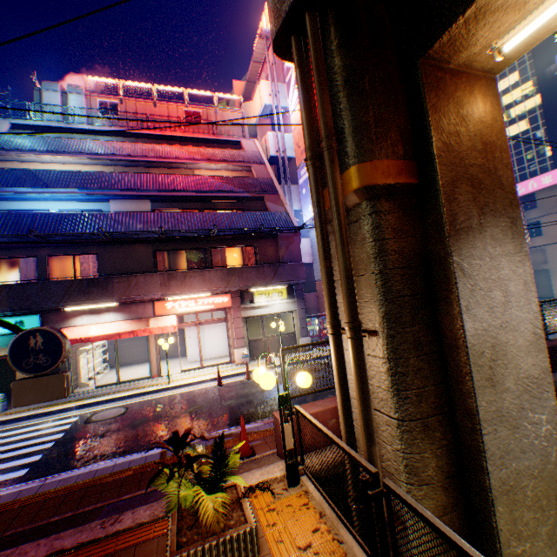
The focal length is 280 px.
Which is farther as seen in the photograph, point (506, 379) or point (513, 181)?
point (513, 181)

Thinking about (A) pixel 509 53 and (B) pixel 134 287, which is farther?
(B) pixel 134 287

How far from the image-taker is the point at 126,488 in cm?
555

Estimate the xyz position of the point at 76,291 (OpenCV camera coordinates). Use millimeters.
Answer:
(-9292, 619, 12789)

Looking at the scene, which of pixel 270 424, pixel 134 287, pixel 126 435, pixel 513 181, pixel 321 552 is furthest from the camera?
pixel 134 287

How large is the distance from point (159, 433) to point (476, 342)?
8.70 metres

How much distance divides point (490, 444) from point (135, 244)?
1601 centimetres

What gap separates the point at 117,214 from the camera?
14602 mm

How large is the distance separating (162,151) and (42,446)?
1759 centimetres

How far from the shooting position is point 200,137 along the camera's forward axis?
71.7ft

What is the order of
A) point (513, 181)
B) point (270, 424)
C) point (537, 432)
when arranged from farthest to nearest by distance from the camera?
point (270, 424) > point (513, 181) > point (537, 432)

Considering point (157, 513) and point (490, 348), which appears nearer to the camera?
point (490, 348)

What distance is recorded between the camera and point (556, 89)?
48156 millimetres

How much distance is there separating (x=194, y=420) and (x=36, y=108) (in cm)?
2382

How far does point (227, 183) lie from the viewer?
18.5 metres

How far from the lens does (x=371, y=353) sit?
4035 millimetres

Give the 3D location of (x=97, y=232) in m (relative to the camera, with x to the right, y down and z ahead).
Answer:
(-8.00, -2.03, 12.34)

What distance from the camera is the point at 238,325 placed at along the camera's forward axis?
52.3ft

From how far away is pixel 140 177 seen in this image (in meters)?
17.0

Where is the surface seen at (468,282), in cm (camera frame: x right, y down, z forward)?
(247, 5, 361)

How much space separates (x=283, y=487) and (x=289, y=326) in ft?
45.8

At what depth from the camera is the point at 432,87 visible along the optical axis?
3.79 m

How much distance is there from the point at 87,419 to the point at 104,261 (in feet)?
25.1
